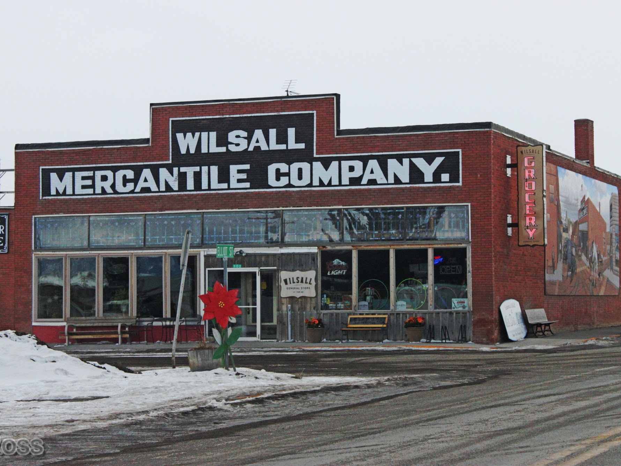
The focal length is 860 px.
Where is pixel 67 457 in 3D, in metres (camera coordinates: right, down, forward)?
(-2.41, 2.24, 8.58)

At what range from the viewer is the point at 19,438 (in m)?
9.46

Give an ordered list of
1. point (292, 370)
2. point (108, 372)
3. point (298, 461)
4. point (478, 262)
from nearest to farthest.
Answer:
point (298, 461) → point (108, 372) → point (292, 370) → point (478, 262)

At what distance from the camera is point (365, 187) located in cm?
2575

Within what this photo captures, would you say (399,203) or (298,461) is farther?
(399,203)

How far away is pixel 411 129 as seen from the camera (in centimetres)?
2565

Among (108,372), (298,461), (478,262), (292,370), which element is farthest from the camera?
(478,262)

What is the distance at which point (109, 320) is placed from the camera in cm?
2725

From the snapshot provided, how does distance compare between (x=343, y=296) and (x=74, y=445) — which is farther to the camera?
(x=343, y=296)

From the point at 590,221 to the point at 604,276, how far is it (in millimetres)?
2755

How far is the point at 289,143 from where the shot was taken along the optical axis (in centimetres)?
2651

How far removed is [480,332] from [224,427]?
620 inches

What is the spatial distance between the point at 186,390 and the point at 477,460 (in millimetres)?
6368

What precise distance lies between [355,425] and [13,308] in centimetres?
2121

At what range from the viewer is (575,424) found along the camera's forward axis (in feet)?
31.5

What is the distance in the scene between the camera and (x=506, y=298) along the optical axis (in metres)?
25.8

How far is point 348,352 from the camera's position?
880 inches

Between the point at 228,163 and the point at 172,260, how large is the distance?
355cm

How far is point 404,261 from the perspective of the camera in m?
25.6

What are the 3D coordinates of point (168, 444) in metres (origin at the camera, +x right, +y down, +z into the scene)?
(-1.52, 2.27, 9.23)

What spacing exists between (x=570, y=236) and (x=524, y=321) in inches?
211

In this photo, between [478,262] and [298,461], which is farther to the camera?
[478,262]

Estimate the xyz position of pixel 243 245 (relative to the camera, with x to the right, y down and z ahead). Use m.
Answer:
(-2.08, 0.39, 26.54)
